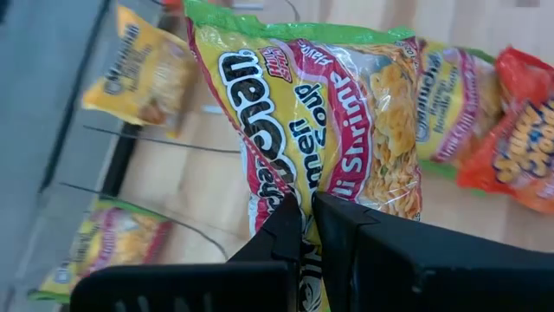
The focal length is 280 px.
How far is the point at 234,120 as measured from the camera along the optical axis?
0.322 ft

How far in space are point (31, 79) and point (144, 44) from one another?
1.899 metres

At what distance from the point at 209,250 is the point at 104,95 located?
0.233 m

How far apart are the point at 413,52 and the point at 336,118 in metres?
0.059

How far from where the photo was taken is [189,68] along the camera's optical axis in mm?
402

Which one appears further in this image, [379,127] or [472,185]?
[472,185]

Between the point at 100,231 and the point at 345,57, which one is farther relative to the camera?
the point at 100,231

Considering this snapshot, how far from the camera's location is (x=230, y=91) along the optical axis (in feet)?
0.314

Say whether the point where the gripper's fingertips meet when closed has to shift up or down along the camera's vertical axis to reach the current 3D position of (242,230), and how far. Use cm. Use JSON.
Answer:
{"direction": "down", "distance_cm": 7.4}

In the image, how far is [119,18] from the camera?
37.1cm

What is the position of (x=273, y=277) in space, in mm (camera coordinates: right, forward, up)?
(-1, 34, -15)

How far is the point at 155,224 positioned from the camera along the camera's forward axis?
14.54 inches

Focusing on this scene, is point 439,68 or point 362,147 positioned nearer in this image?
point 362,147

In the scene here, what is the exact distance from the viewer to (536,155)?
0.824 ft

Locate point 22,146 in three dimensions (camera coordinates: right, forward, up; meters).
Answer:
(-1.467, 1.579, 0.072)

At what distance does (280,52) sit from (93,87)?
1.039 ft

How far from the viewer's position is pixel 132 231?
0.358 meters

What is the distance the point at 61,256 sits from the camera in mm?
343

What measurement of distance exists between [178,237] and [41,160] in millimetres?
1639

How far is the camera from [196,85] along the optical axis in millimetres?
423

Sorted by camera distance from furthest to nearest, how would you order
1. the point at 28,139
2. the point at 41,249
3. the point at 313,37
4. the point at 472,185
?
1. the point at 28,139
2. the point at 41,249
3. the point at 472,185
4. the point at 313,37

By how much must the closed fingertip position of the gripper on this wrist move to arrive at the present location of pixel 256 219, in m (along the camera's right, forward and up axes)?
(-0.020, 0.006, -0.006)

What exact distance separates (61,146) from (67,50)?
600 mm

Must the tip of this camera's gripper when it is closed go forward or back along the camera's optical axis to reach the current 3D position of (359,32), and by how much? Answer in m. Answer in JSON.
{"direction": "forward", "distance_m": 0.021}

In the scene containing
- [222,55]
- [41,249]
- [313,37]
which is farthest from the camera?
[41,249]

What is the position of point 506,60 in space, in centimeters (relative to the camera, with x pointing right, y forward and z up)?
(21.0, 25.6, 9.1)

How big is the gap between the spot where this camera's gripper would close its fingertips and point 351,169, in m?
0.023
